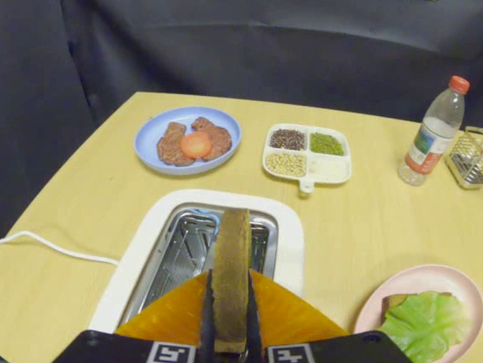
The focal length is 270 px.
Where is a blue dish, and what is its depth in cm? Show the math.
Position in the image: (152, 129)
Edge pixels: (134, 147), (240, 134)
Size in the image = √((240 - 134)² + (147 - 134)²) = 107 px
True size ≈ 20.1 cm
Depth = focal length × true size / size in the image = 270 × 20.1 / 107 = 50.7 cm
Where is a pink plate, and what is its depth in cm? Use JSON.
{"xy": [431, 277], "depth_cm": 26.1}
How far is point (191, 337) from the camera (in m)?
0.074
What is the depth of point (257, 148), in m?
0.510
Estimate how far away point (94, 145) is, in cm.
51.7
